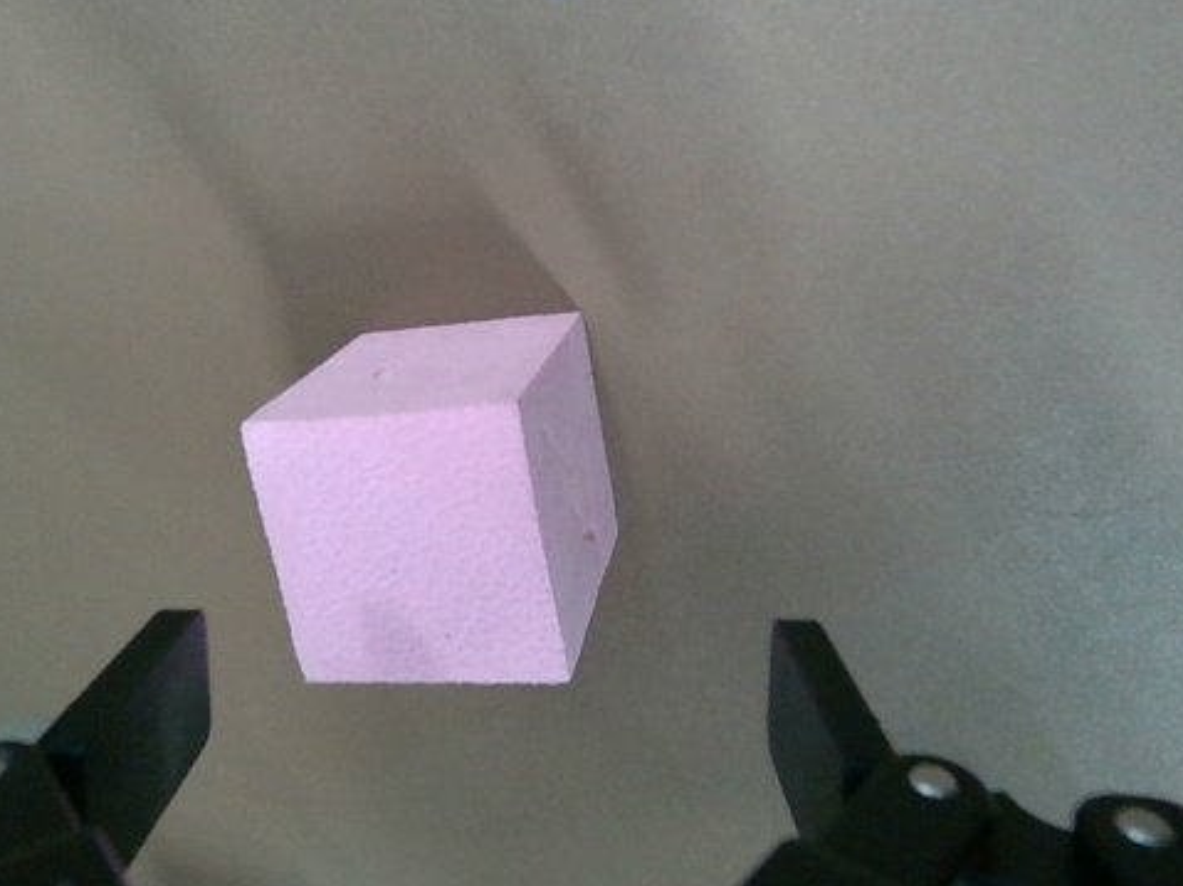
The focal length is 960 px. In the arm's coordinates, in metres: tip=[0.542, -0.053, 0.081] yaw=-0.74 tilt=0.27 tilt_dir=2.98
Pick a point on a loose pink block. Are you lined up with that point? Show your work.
Loose pink block: at (433, 504)
Going straight down, the gripper lands at: (527, 594)
Error right in the image ~ -0.018 m
Error up in the image ~ 0.018 m
Image right, in the arm's axes = (cos(yaw), sin(yaw)) = (cos(-0.74), sin(-0.74)) = (0.738, -0.674)
Image up, in the arm's axes = (-sin(yaw), cos(yaw)) = (0.674, 0.738)
Move = error right * image right + error up * image up = -0.018 * (0.738, -0.674) + 0.018 * (0.674, 0.738) = (-0.001, 0.025) m
Goal = tip + move = (0.542, -0.053) + (-0.001, 0.025) = (0.541, -0.028) m
Distance to move = sqrt((-0.001)**2 + 0.025**2) = 0.025 m
Lined up (within 0.02 m)? 0.025 >= 0.02, so no
